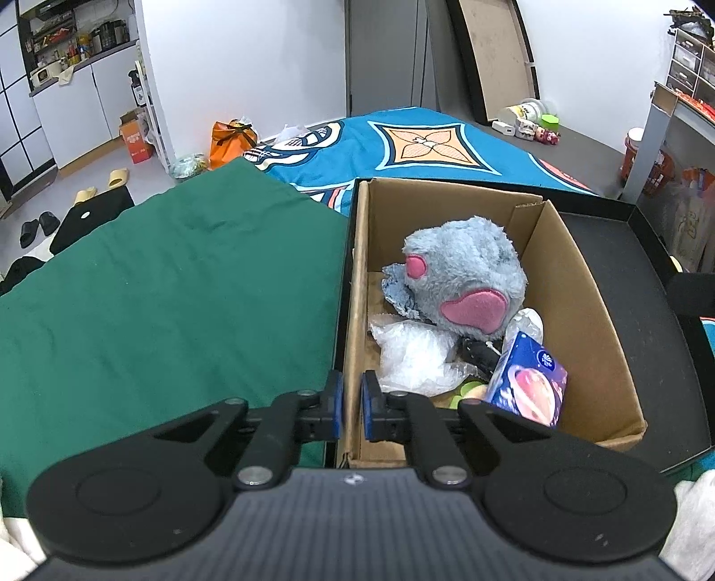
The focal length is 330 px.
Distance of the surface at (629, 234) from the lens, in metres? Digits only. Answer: 0.343
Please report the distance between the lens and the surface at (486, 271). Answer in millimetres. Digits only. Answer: 198
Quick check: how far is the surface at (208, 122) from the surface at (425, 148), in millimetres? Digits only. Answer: 1101
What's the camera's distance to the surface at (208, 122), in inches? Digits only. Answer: 45.8
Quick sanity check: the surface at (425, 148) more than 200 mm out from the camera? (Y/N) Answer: Y.
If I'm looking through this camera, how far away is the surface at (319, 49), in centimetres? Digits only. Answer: 123.3
